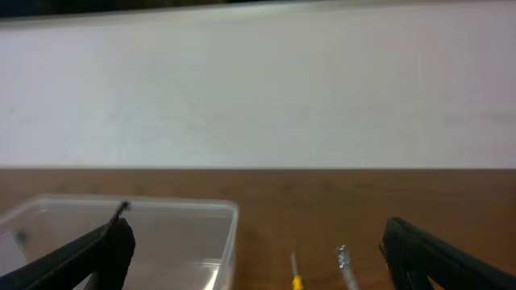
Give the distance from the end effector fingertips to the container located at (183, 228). 290 millimeters.
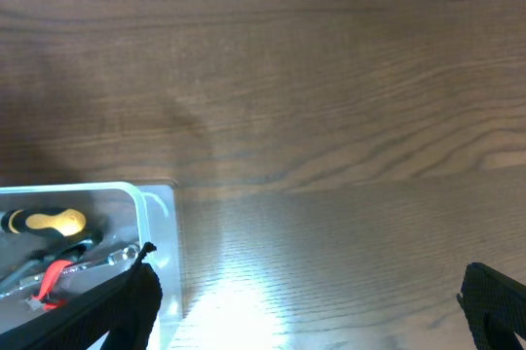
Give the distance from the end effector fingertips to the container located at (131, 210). 320 millimeters.
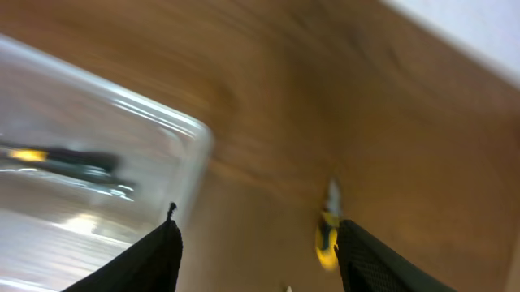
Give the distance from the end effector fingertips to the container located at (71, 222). 315 millimeters.
